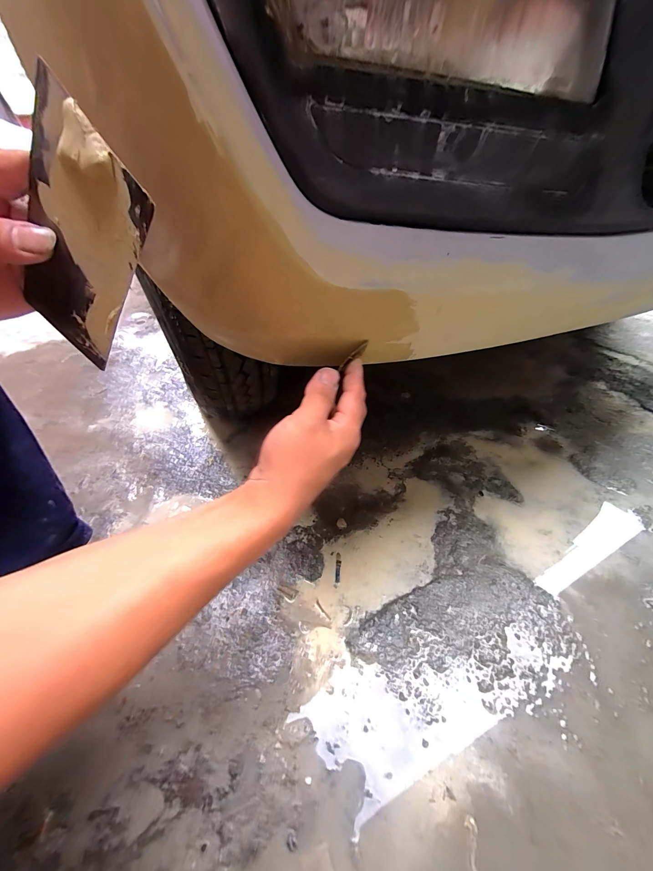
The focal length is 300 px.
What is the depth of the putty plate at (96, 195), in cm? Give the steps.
Opposite edges: (38, 60), (104, 369)
Physical span ≈ 18.9 cm
Span in the image = √((104 − 38)² + (369 − 60)²) = 316 px
Distance from the camera = focal length × physical span ÷ span in the image = 300 × 18.9 ÷ 316 = 17.9 cm
